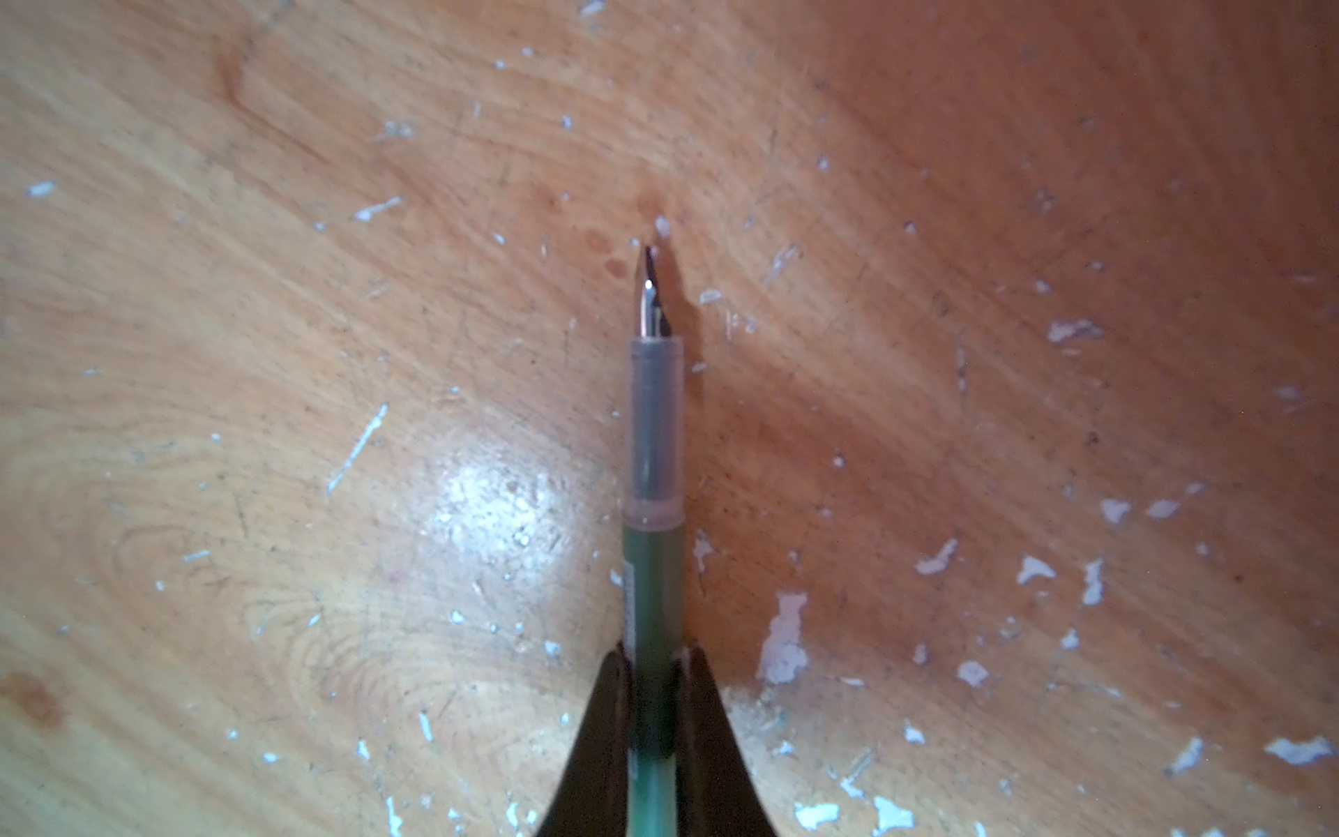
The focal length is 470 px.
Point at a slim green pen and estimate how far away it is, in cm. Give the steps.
Pixel: (653, 486)
Opposite edges: (623, 542), (683, 542)
Apparent size = 683 - 623 = 60 px
True size ≈ 1.1 cm
Depth = focal length · true size / apparent size = 470 · 1.1 / 60 = 8.6 cm
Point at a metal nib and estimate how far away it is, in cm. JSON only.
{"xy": [653, 323], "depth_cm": 8.5}
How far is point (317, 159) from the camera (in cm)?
8.6
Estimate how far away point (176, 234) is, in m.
0.09
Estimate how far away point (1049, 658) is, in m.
0.09
